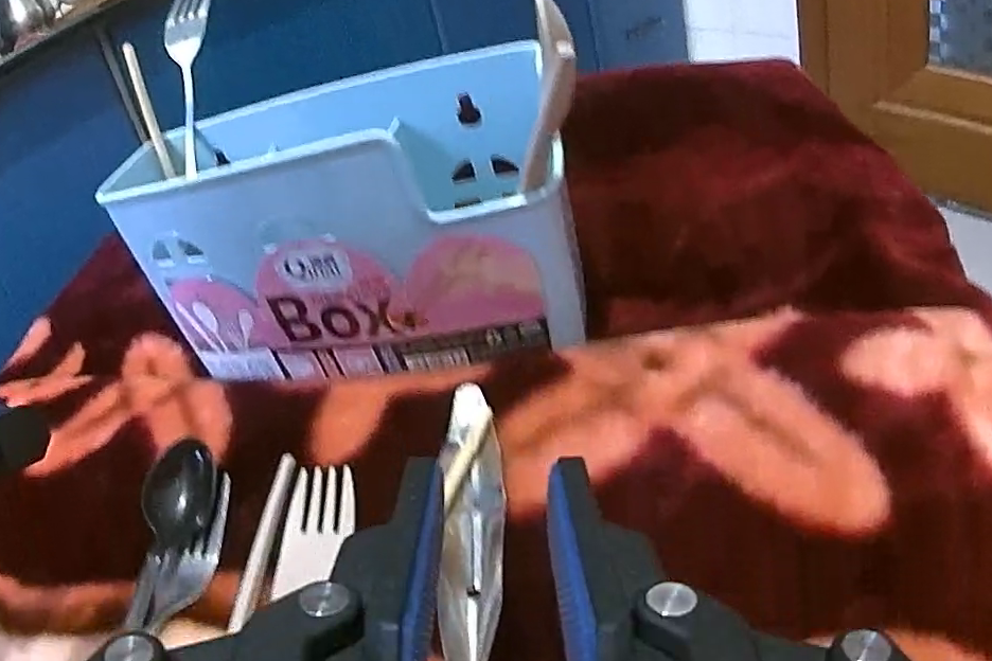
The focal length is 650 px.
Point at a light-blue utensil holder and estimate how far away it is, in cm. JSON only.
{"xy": [356, 225], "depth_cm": 22.5}
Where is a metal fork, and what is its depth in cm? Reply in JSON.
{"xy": [320, 506], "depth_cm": 21.0}
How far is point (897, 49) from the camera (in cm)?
109.7
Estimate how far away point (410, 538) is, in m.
0.091
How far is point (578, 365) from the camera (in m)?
0.243
